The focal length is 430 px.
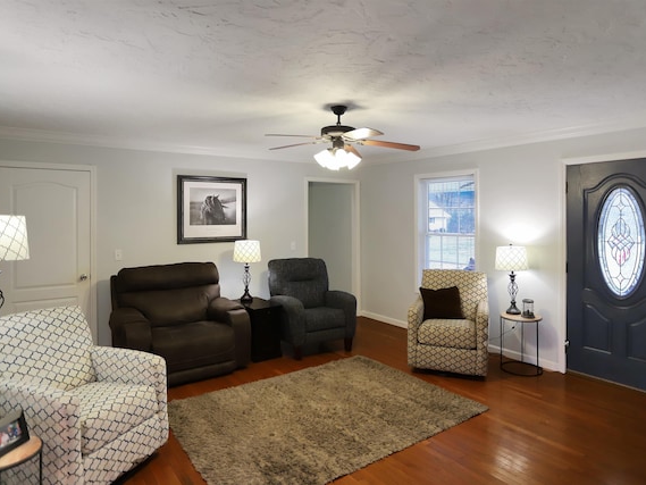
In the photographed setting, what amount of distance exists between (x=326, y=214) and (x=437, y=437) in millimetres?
4273

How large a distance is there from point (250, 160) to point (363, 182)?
5.62 ft

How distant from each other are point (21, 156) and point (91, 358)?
2.32m

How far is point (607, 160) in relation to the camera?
12.3 feet

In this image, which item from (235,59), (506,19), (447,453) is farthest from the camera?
(447,453)

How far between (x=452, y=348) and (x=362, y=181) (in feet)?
9.65

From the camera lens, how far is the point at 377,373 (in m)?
4.04

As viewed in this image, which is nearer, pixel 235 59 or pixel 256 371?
pixel 235 59

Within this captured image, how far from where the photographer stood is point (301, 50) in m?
2.11

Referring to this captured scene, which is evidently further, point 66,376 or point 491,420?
point 491,420

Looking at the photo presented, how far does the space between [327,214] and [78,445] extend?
4.99m

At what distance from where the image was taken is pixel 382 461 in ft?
8.57

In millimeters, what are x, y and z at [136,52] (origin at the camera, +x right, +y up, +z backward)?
(-919, 936, -2116)

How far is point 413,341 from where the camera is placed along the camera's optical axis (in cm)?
408

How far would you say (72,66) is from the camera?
2307 mm

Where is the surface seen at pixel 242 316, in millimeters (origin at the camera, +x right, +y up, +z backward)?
(-775, -709, -4134)

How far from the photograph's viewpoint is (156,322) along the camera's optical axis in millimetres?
4114

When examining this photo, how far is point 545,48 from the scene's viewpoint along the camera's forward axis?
2116 mm

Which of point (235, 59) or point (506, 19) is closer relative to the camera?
point (506, 19)

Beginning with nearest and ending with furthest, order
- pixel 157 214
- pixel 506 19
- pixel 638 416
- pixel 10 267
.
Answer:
pixel 506 19 < pixel 638 416 < pixel 10 267 < pixel 157 214

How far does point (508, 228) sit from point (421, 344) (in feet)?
5.09

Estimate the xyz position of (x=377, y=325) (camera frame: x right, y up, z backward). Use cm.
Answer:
(74, -112, -585)

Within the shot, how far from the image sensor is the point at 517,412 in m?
3.27
